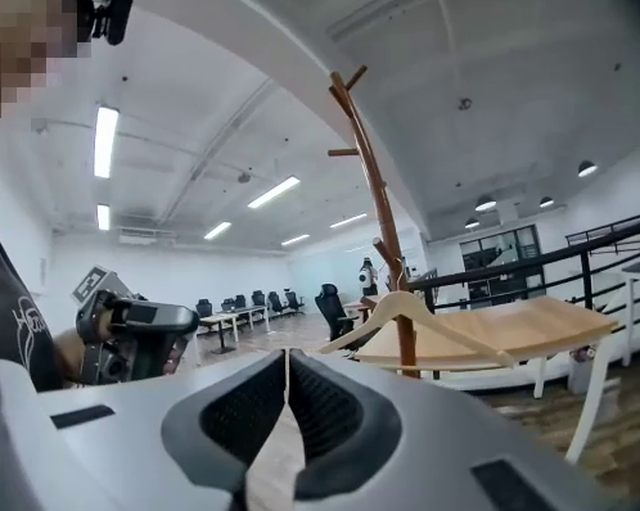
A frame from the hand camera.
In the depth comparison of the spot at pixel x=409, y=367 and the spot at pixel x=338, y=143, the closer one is the spot at pixel x=409, y=367.
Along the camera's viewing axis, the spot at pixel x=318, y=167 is 3.77 m out.
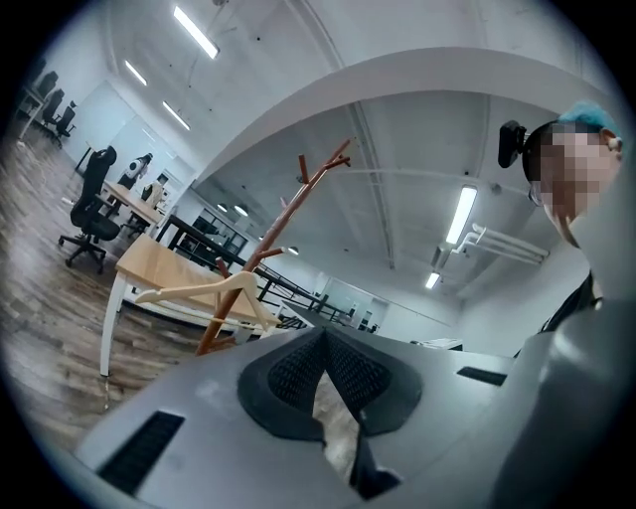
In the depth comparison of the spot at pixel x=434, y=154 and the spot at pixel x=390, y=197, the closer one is the spot at pixel x=434, y=154.
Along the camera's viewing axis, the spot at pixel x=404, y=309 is 4.45 m out.
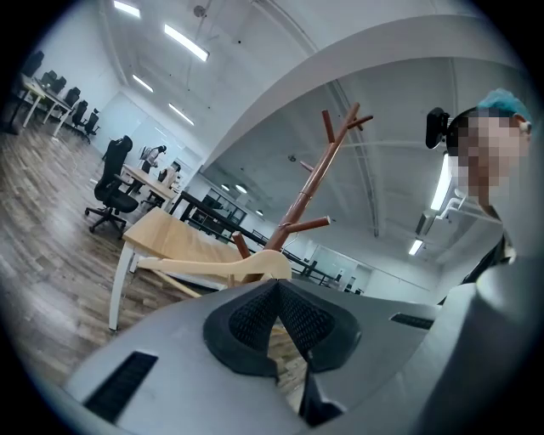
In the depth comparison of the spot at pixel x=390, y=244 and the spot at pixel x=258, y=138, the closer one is the spot at pixel x=258, y=138.
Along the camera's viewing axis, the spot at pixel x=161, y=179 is 2.54 m out.
